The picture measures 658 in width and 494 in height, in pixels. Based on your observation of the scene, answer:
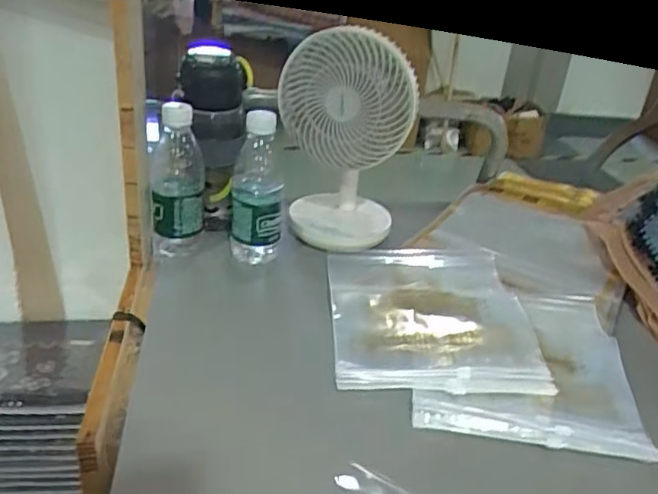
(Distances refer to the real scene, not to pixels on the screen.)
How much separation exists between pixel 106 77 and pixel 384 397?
0.39 meters

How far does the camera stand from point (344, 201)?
81.2 centimetres

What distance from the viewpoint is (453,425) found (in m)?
0.51

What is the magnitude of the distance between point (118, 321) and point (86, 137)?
252 mm

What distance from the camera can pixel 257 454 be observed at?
0.50 meters

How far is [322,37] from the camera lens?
708mm

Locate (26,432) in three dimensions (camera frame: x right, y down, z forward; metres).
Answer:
(-0.304, 0.186, 0.607)

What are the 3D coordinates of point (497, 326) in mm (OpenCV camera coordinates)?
(170, 80, 612)

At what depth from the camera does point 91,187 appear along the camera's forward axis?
726 mm

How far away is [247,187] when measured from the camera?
27.37 inches

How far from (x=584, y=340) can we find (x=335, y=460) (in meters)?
0.29

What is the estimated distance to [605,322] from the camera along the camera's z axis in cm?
64.8

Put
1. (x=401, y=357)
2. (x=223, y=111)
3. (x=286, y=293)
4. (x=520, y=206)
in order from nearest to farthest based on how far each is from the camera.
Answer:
(x=401, y=357) < (x=286, y=293) < (x=223, y=111) < (x=520, y=206)

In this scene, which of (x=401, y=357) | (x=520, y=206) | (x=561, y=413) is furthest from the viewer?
(x=520, y=206)

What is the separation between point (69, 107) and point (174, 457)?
0.43 m

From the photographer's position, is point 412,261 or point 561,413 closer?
point 561,413

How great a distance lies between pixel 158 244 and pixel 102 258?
0.07m

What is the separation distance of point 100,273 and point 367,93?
1.258 feet

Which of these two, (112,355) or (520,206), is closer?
(112,355)

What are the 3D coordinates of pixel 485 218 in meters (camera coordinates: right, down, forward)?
(0.218, -0.040, 0.845)

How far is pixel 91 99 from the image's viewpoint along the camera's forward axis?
64.1 cm

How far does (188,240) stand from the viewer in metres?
0.71

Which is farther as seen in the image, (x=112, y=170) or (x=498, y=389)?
(x=112, y=170)
